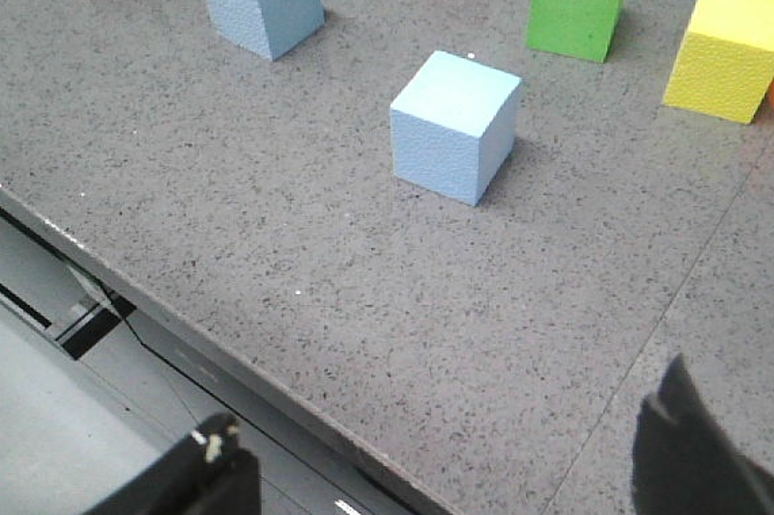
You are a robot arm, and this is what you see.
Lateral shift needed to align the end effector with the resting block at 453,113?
Approximately 1.0 cm right.
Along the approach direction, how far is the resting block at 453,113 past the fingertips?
Roughly 29.5 cm ahead of the tips.
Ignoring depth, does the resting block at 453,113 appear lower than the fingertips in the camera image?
No.
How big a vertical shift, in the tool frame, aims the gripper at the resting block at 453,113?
I'd say 2.2 cm up.
